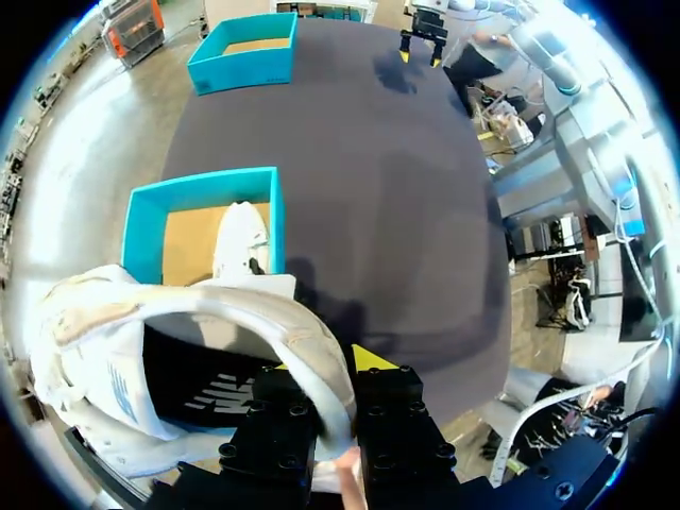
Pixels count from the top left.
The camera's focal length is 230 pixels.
<question>From where this photo was taken, how far away is point [445, 216] in cm?</question>
<answer>52.6 cm.</answer>
<question>From where this photo was taken, how far away is point [462, 264] in cm?</question>
<answer>51.8 cm.</answer>
<question>From where this photo was taken, how far away is point [377, 211] in cm?</question>
<answer>49.4 cm.</answer>
<question>From where this photo was taken, how far away is point [334, 296] in cm?</question>
<answer>45.4 cm.</answer>
<question>From where this photo was taken, how far away is point [232, 155] in cm?</question>
<answer>45.6 cm.</answer>
<question>From where this photo was taken, how far away is point [219, 159] in cm?</question>
<answer>45.0 cm.</answer>
<question>Say how far point [434, 163] is from point [445, 216]. Report lengths in cm.</question>
<answer>15.8 cm.</answer>
